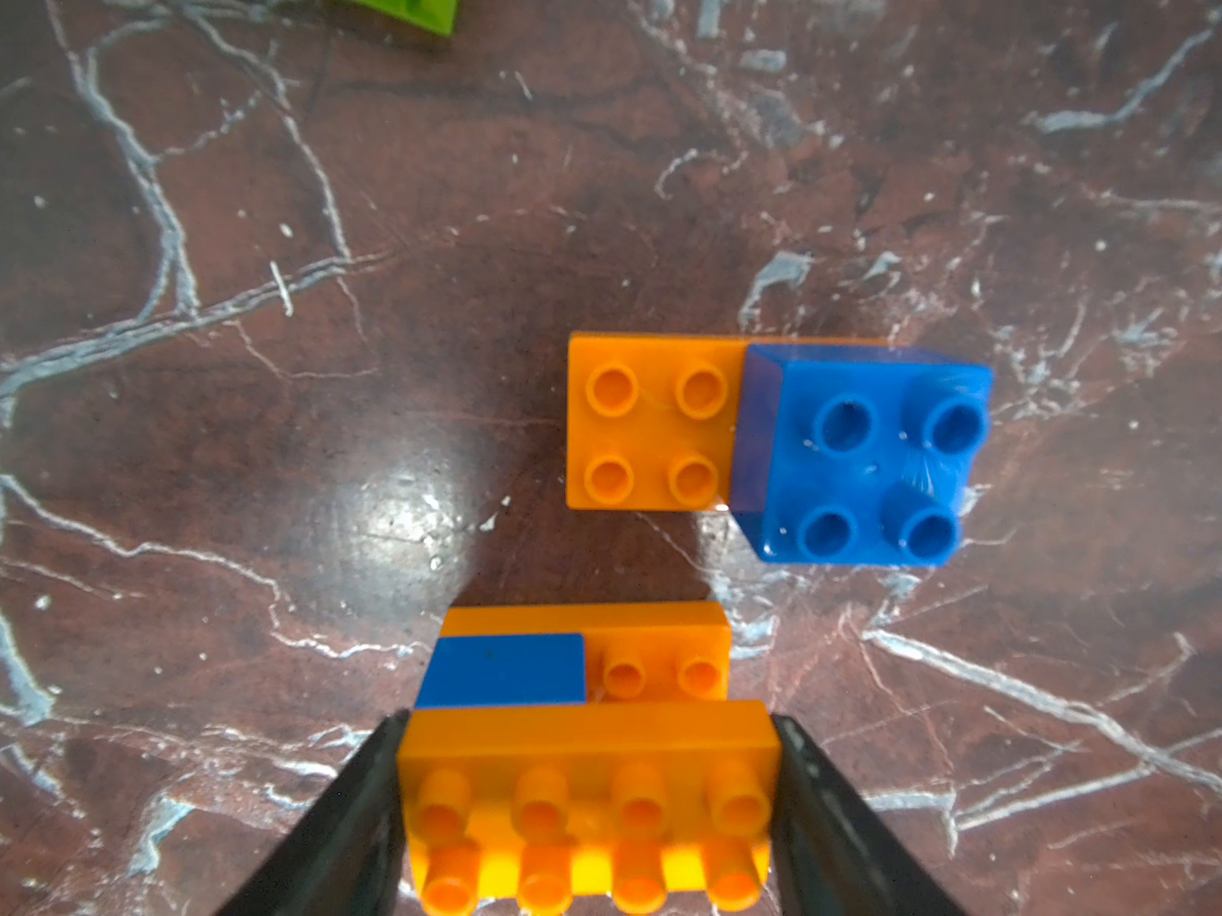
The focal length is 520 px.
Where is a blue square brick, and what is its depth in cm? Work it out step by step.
Pixel: (481, 669)
Opposite edges: (425, 674), (584, 668)
Span in the image = √((584 − 425)² + (674 − 668)²) = 159 px
True span ≈ 3.2 cm
Distance from the camera = focal length × true span / span in the image = 520 × 3.2 / 159 = 10.5 cm
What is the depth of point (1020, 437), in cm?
11.2
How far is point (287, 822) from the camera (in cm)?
14.0
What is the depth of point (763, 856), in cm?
8.7
